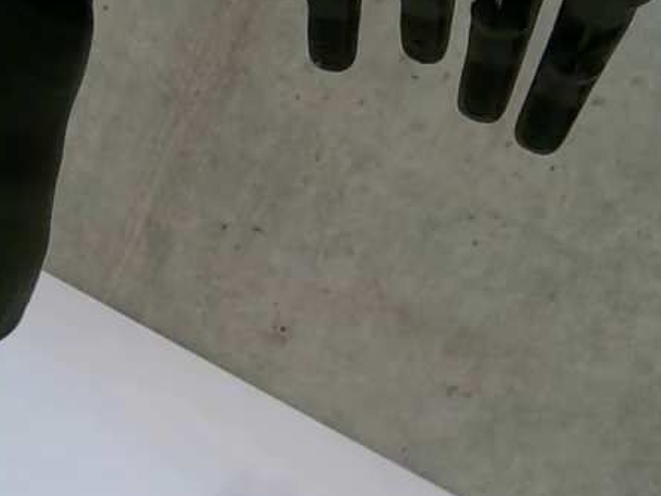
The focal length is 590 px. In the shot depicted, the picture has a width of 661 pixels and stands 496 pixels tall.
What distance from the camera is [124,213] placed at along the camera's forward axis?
0.695 m

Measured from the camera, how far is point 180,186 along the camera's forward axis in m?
0.683

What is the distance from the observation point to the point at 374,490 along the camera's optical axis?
58.0 centimetres

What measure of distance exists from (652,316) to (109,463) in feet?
1.785

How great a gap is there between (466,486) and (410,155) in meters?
0.377

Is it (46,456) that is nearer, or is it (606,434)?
(46,456)

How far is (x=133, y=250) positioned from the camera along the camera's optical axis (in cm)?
69.7

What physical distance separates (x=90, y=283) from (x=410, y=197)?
399mm

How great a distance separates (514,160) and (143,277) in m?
0.442

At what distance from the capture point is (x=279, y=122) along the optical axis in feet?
2.164

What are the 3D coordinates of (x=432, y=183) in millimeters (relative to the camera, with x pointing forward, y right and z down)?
(641, 110, -68)

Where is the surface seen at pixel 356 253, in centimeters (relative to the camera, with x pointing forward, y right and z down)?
(65.8, 2.9, 0.7)

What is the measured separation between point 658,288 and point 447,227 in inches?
8.85

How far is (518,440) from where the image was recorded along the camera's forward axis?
648 mm

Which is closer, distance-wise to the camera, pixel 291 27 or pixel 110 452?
pixel 110 452

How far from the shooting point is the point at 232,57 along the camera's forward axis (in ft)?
2.171

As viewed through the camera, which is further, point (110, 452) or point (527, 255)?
point (527, 255)

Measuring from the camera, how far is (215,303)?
27.03 inches

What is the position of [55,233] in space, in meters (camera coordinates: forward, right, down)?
(0.710, -0.338, -0.018)

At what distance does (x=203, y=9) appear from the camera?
662 millimetres

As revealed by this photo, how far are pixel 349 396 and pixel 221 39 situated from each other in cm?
43.0
